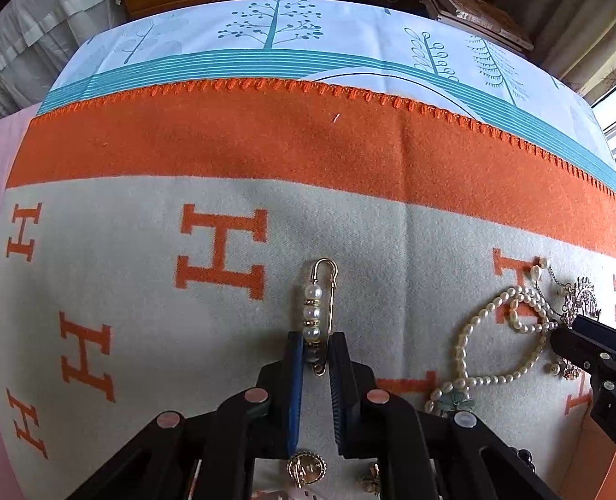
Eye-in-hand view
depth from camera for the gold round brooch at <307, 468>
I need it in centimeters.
9.8 cm
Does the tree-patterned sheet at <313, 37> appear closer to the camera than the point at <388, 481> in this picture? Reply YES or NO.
NO
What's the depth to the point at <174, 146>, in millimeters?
130 mm
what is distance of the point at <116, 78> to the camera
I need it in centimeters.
14.3 cm
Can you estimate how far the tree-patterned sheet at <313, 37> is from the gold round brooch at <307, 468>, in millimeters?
250 mm
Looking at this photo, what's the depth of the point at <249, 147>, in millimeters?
131 mm
